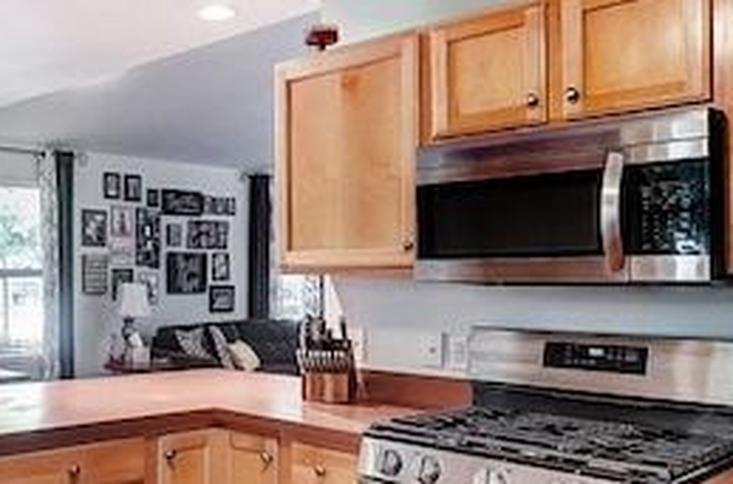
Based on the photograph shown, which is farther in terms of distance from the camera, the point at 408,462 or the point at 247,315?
the point at 247,315

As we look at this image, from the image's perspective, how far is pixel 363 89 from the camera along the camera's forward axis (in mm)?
2801

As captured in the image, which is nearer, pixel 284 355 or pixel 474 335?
pixel 474 335

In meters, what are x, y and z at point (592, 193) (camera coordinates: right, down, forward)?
(0.52, -0.11, 2.34)

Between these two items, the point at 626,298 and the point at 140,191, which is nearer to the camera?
the point at 626,298

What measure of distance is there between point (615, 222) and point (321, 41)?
117cm

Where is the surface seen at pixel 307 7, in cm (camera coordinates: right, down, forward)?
(-24, -87, 341)

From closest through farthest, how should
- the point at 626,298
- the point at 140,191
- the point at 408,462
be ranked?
1. the point at 408,462
2. the point at 626,298
3. the point at 140,191

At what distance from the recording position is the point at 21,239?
21.5 feet

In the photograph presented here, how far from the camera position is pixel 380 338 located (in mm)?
3110

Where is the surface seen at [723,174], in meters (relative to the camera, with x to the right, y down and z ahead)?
(0.76, -0.14, 2.21)

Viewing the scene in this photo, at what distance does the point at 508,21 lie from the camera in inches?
100

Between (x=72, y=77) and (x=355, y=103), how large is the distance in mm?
2204

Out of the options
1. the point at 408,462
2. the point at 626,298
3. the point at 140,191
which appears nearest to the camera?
the point at 408,462

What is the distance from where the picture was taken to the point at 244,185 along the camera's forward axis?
28.2ft

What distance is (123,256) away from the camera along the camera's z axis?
7339 millimetres

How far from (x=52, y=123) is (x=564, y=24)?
14.5 feet

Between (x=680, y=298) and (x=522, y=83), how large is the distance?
0.70 metres

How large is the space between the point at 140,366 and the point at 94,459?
4.59 m

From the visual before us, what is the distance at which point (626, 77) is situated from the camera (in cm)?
237

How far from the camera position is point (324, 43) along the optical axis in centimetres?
295

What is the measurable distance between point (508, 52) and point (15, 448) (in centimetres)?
168

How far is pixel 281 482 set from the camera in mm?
2520
